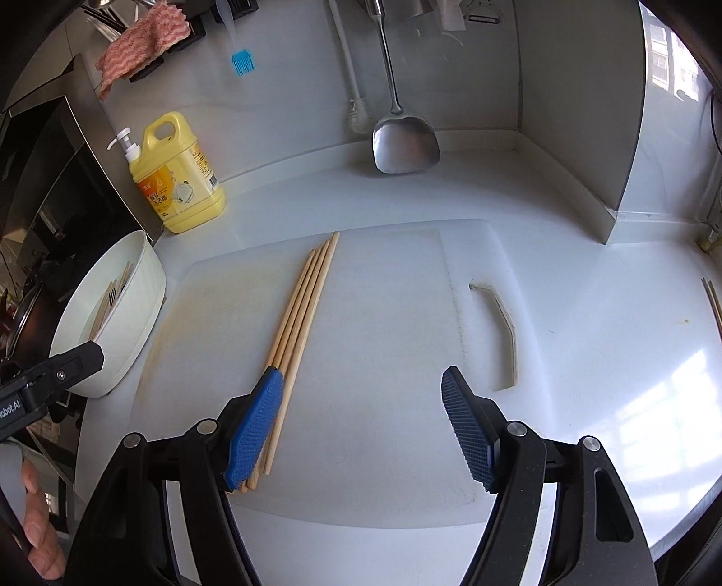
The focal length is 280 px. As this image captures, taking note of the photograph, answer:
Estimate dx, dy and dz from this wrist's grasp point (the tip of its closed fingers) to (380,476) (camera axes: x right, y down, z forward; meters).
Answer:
(0.010, 0.069, 0.021)

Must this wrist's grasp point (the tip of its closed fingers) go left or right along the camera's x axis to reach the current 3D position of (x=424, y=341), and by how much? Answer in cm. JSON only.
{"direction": "right", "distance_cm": 4.5}

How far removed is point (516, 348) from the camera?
183 millimetres

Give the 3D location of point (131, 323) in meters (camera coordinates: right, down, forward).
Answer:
(-0.275, 0.019, 0.246)

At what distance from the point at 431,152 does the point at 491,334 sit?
0.28 m

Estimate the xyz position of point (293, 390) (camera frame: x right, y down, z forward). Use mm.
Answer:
(-52, 61, 197)

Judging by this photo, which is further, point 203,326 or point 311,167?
point 311,167

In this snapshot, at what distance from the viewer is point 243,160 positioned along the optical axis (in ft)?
1.38

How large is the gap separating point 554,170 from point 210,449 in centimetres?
46.1

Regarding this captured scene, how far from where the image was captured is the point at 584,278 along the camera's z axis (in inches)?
8.29

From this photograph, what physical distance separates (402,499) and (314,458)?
6.4 centimetres

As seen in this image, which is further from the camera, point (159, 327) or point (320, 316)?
point (159, 327)

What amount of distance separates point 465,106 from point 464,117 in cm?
2.0

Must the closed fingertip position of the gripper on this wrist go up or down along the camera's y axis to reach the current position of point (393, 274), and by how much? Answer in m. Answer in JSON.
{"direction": "up", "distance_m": 0.066}

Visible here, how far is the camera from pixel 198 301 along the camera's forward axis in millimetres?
283

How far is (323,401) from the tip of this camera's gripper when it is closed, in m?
0.07

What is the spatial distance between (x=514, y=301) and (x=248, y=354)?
9.00 inches

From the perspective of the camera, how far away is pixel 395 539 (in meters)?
0.12

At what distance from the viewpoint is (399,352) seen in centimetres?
19.9

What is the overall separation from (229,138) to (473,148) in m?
0.42

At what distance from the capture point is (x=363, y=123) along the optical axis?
0.36 m

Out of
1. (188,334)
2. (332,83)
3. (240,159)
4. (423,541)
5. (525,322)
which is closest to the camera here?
(423,541)

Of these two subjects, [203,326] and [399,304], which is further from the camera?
[203,326]

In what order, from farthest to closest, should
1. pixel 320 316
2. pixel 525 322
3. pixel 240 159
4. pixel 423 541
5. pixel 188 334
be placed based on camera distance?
pixel 240 159
pixel 188 334
pixel 320 316
pixel 525 322
pixel 423 541

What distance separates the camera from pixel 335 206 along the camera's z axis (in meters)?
0.35

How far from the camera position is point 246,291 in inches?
10.71

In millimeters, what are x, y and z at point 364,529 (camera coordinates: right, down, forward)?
(1, 137, 132)
